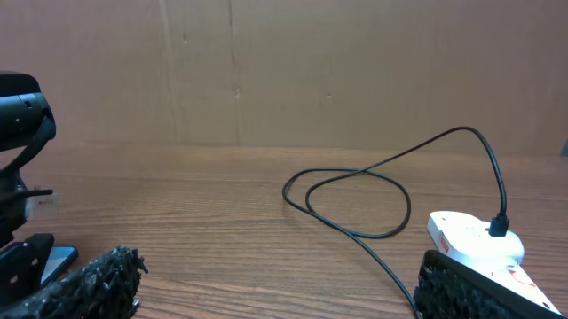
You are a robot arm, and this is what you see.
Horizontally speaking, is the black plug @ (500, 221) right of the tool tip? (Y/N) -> Y
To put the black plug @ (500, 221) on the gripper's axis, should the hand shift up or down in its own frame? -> The gripper should go down.
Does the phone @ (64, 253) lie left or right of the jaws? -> left
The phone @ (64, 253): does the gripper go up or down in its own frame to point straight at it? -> It's down in the gripper's frame.
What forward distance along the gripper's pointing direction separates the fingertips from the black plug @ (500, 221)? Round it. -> 16 centimeters in the pointing direction.
